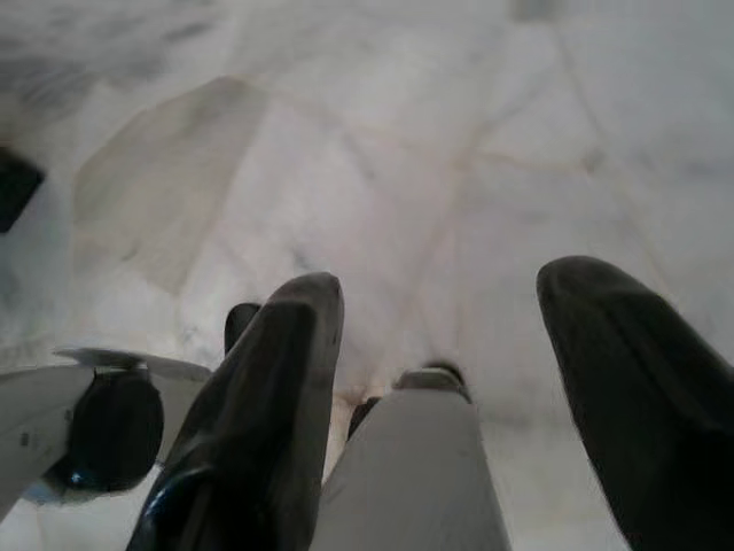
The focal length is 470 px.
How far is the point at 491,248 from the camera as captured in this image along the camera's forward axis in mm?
632

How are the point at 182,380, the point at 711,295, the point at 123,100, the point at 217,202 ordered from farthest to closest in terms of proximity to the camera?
the point at 123,100 > the point at 217,202 > the point at 711,295 > the point at 182,380

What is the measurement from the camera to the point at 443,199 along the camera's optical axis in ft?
2.12

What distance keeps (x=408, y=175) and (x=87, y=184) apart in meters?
0.57

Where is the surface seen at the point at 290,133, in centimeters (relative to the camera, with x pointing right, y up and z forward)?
(-11.3, 20.0, 68.7)

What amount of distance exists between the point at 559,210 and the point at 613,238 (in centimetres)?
7.7

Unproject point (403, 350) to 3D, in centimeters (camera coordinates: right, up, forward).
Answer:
(4.9, -11.1, 64.2)

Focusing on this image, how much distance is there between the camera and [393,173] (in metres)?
0.66

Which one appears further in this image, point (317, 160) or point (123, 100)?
point (123, 100)

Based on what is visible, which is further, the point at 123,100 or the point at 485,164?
the point at 123,100

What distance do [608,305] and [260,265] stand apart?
63.5 centimetres

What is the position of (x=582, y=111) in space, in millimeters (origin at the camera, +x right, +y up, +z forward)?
(288, 211, 625)

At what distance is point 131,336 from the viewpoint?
711 millimetres

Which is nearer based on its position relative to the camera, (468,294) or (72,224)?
(468,294)

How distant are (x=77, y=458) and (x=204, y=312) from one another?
400mm

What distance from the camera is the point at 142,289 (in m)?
0.72

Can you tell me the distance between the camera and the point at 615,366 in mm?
67

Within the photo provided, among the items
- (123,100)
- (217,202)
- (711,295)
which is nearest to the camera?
(711,295)

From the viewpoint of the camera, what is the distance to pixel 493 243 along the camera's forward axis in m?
0.63

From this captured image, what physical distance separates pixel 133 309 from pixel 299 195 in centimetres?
31.4

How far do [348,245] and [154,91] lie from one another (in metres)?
0.47

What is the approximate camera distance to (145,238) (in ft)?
2.41

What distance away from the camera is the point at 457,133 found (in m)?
0.65
